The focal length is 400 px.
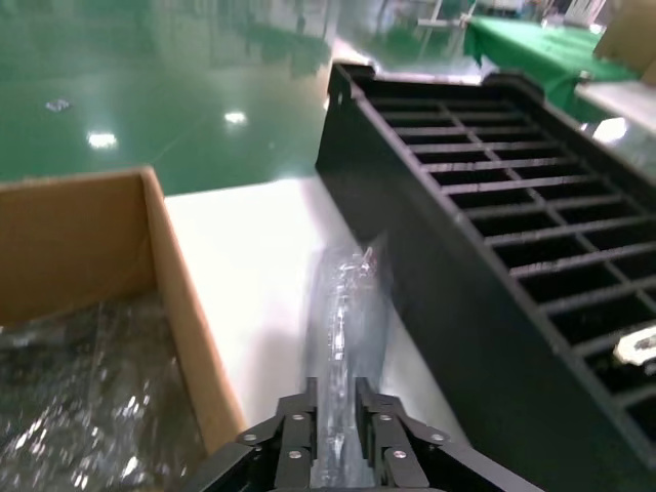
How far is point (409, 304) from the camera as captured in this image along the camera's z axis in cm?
42.8

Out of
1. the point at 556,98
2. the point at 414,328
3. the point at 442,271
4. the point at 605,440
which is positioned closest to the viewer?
the point at 605,440

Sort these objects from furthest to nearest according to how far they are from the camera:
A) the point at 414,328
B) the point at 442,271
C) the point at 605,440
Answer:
the point at 414,328
the point at 442,271
the point at 605,440

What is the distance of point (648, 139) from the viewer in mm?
1254

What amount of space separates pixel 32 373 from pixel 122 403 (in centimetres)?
7.2

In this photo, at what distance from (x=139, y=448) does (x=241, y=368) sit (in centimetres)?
10.6

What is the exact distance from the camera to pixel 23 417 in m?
0.278

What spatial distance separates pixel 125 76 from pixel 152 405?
217.9 cm

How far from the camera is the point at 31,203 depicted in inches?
10.57

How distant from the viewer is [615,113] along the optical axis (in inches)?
50.42

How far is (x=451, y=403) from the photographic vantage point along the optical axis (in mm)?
386

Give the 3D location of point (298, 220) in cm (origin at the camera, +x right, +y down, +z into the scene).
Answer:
(-3.4, -3.0, 52.6)

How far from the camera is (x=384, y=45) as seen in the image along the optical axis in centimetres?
340.1

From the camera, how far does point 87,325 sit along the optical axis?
13.27 inches

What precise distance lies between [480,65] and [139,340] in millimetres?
1854

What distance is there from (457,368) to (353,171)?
0.254 m

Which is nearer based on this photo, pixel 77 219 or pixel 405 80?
pixel 77 219

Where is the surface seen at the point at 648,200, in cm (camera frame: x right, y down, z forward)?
(39.0, -5.3, 48.0)

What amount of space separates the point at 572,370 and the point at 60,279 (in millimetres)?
383

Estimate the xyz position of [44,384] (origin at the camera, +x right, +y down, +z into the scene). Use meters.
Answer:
(-0.209, 0.105, 0.297)

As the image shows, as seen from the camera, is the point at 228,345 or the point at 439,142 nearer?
the point at 228,345

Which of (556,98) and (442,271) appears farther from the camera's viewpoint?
(556,98)

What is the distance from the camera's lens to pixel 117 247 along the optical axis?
324 mm
